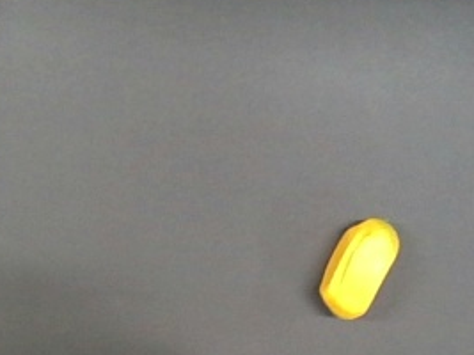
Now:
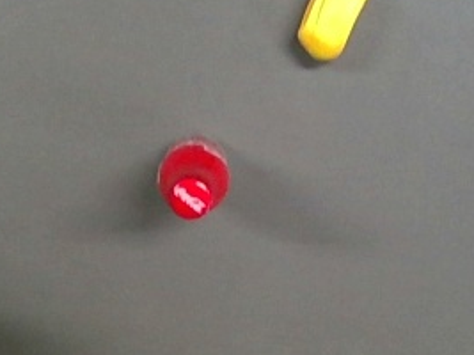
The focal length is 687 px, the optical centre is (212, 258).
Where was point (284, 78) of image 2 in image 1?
[305, 325]
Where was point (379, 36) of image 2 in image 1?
[402, 287]
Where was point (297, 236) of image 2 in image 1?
out of view
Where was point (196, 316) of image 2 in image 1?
out of view
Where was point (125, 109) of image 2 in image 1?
[144, 349]
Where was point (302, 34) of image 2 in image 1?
[325, 295]
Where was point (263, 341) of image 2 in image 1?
out of view
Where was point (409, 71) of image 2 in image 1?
[432, 321]
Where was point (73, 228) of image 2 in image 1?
out of view
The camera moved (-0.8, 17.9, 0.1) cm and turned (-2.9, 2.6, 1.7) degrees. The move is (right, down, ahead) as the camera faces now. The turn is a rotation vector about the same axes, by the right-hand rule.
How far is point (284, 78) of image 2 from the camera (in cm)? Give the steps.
Same point in image 1: (305, 325)
Lens distortion: small
Without the rotation = (305, 325) rotated by (2.9, -2.6, -1.7) degrees = (275, 287)
Shift in y = 287 - 78 = 209 px
Pixels from centre = 287 - 258 = 29 px
Depth = (focal length * move down - pixels from centre * move ahead) / shift = (687 * 17.9 - 29 * 0.1) / 209 = (12297.3 - 2.9) / 209 = 12294.4 / 209 = 58.8 cm
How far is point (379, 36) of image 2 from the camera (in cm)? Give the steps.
Same point in image 1: (402, 287)
Lens distortion: small
Without the rotation = (402, 287) rotated by (2.9, -2.6, -1.7) degrees = (369, 247)
Shift in y = 247 - 36 = 211 px
Pixels from centre = 247 - 258 = -11 px
Depth = (focal length * move down - pixels from centre * move ahead) / shift = (687 * 17.9 - (-11) * 0.1) / 211 = (12297.3 - (-1.1)) / 211 = 12298.4 / 211 = 58.3 cm
